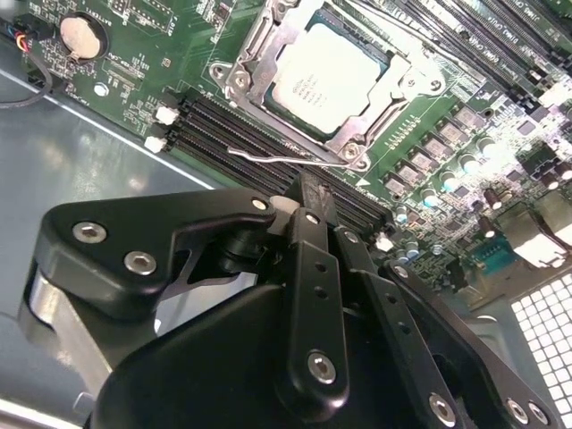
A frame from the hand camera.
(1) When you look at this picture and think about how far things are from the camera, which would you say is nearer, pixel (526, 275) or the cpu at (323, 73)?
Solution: The cpu at (323, 73)
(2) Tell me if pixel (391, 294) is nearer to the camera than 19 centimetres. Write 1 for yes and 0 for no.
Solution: 1
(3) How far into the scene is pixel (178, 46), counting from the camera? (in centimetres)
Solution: ~18.0 centimetres
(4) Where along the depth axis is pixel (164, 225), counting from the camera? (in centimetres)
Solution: ~8.3 centimetres
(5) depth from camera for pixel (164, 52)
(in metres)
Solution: ~0.183 metres
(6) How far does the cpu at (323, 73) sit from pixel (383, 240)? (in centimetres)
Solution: ~10.8 centimetres
